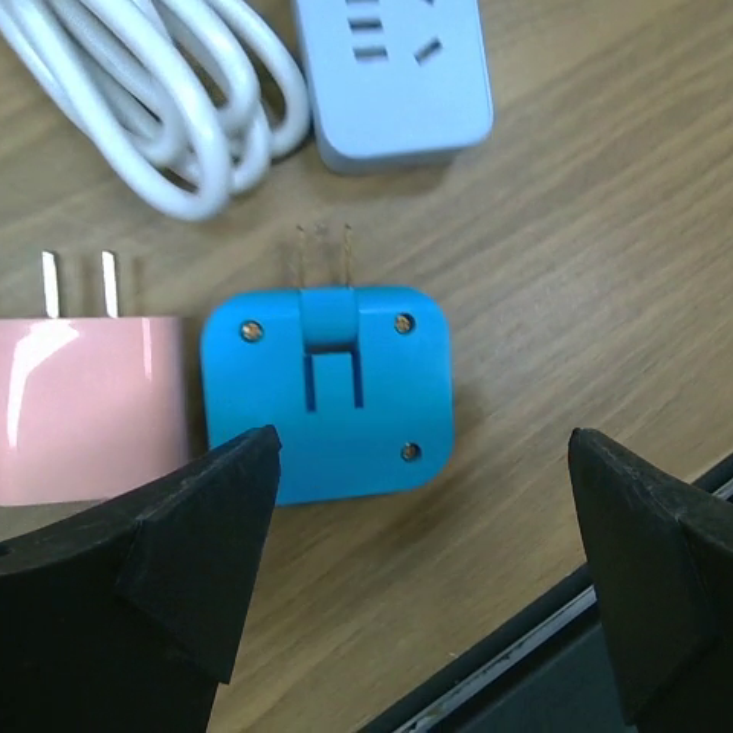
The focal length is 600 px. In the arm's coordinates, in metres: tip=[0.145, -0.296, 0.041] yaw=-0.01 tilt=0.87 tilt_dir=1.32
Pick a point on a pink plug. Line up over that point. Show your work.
Pink plug: pixel (81, 396)
Spot straight below the gripper: (411, 431)
Gap right in the image: about -0.078 m
Gap up in the image: about 0.013 m
Image right, in the arm's axes = (cos(yaw), sin(yaw)) = (cos(-0.01), sin(-0.01)) = (1.000, -0.010)
Image up, in the arm's axes = (-sin(yaw), cos(yaw)) = (0.010, 1.000)
Move = gap right * image right + gap up * image up = -0.078 * (1.000, -0.010) + 0.013 * (0.010, 1.000) = (-0.078, 0.014) m
Target = tip + move = (0.145, -0.296) + (-0.078, 0.014) = (0.067, -0.282) m
Distance to move = sqrt((-0.078)^2 + 0.014^2) = 0.079 m
Lined up before moving (within 0.02 m)? 0.079 >= 0.02, so no
